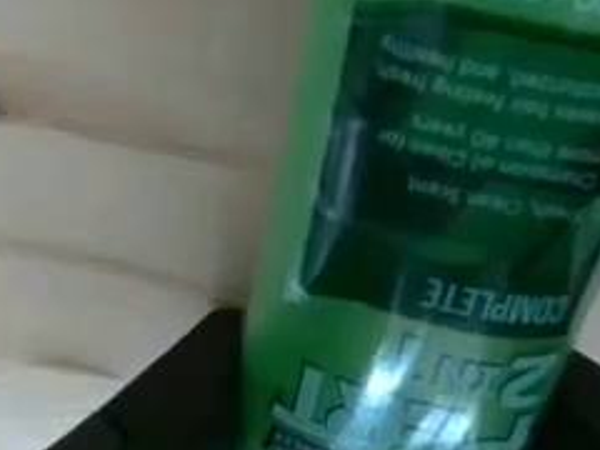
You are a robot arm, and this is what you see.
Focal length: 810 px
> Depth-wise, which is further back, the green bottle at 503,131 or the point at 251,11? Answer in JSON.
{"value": "point at 251,11"}
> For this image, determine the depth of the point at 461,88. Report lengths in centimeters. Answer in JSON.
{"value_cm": 6.4}
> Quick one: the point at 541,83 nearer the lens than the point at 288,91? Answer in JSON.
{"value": true}
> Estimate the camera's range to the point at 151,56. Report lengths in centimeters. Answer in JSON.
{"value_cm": 9.5}
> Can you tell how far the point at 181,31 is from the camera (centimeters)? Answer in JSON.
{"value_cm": 9.4}
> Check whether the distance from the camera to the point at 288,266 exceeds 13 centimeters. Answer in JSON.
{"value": false}
